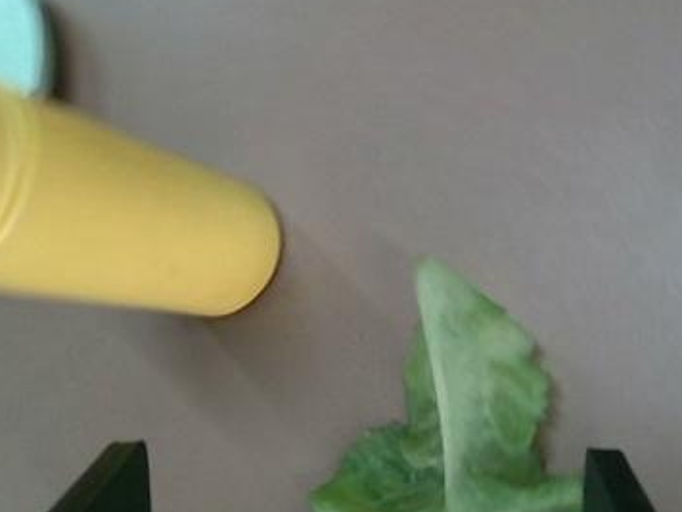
Query: in the picture how much farther away point (585, 87) is than point (56, 202)
Result: 56 millimeters
Query: How far away from the viewer does point (493, 426) sit?
Result: 271 millimeters
Query: Find the real distance, not the image one, between point (585, 46) and point (282, 365).
Result: 188 millimeters
